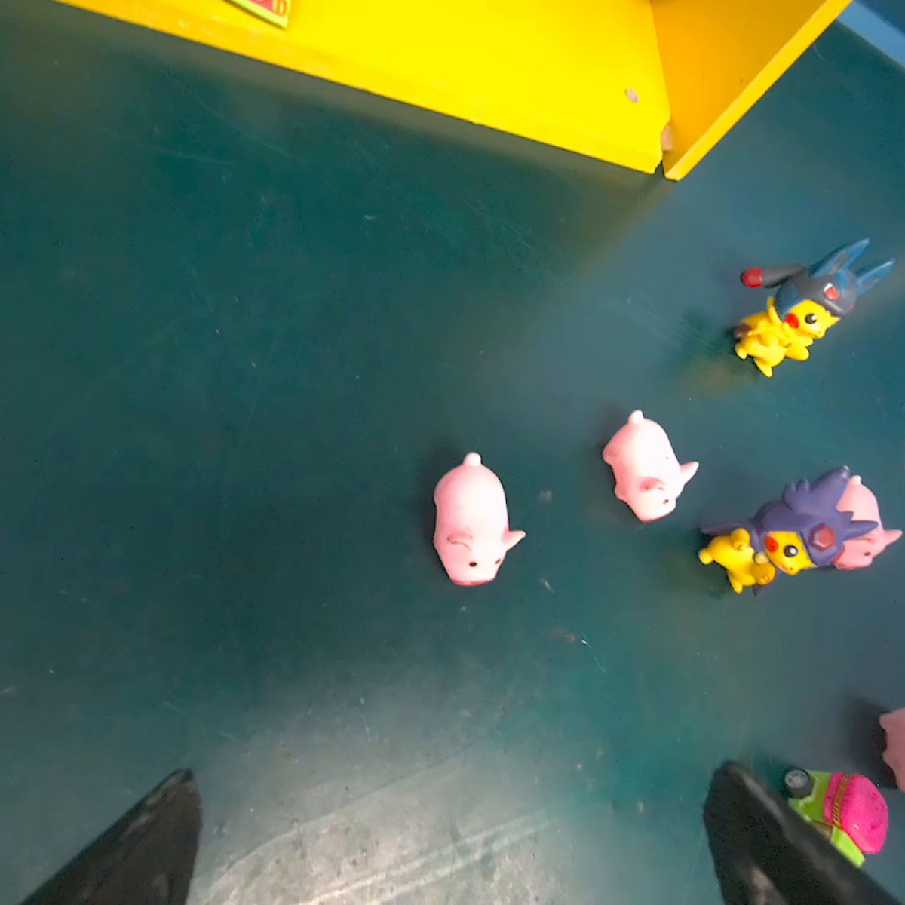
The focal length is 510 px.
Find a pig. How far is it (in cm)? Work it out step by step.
Location: (474, 538)
Edge pixels: (447, 472), (496, 574)
Span in pixels = √((496 - 447)² + (574 - 472)²) = 113 px
Real span ≈ 4.3 cm
Distance from the camera = focal length × real span / span in pixels = 510 × 4.3 / 113 = 19.4 cm
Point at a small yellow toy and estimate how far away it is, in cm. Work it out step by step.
Location: (817, 296)
Edge pixels: (772, 267), (833, 325)
Span in pixels = √((833 - 772)² + (325 - 267)²) = 84 px
Real span ≈ 4.4 cm
Distance from the camera = focal length × real span / span in pixels = 510 × 4.4 / 84 = 26.7 cm
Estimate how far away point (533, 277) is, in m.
0.264
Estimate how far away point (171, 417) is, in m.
0.189
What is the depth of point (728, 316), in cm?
31.5
